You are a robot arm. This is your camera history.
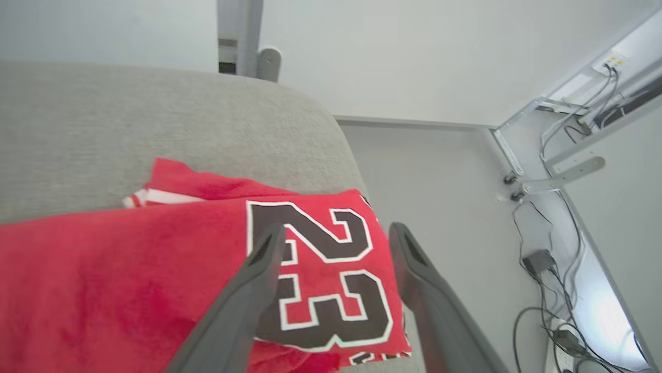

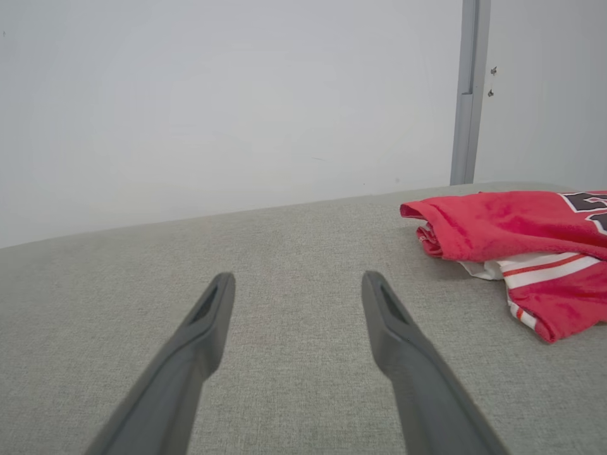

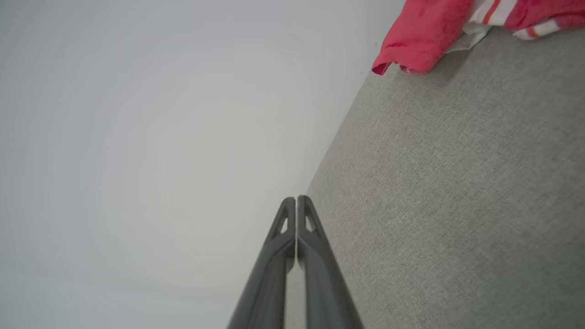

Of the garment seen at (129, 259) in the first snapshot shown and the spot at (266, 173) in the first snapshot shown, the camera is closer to the garment seen at (129, 259) in the first snapshot shown.
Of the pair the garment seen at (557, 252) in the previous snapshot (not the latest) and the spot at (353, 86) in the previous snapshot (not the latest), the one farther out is the spot at (353, 86) in the previous snapshot (not the latest).
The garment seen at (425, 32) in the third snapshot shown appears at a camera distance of 7 in.
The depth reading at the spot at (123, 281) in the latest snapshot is 32 in.
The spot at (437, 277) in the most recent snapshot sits 6 in from the camera.
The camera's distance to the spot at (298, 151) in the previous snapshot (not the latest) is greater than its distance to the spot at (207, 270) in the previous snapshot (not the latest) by 11 in.
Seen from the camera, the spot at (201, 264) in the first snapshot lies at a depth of 6 in.
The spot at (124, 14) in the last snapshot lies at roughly 17 in from the camera.
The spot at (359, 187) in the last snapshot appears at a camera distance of 11 in.
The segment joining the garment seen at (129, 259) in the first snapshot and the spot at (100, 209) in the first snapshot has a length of 3 in.
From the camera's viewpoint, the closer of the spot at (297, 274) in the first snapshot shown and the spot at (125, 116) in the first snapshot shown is the spot at (297, 274) in the first snapshot shown.
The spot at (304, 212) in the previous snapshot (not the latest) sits 17 in from the camera.
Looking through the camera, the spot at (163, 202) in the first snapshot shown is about 7 in away.
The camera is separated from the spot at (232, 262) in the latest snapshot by 33 in.
